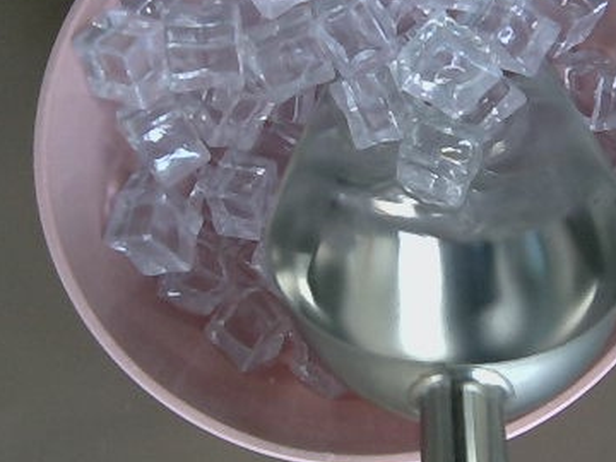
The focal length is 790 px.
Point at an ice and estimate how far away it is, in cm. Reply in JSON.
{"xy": [153, 225], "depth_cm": 25.8}
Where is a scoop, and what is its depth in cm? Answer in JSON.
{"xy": [461, 315], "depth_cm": 14.7}
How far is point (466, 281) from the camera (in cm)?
14.9
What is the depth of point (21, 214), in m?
0.321
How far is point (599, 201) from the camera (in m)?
0.162
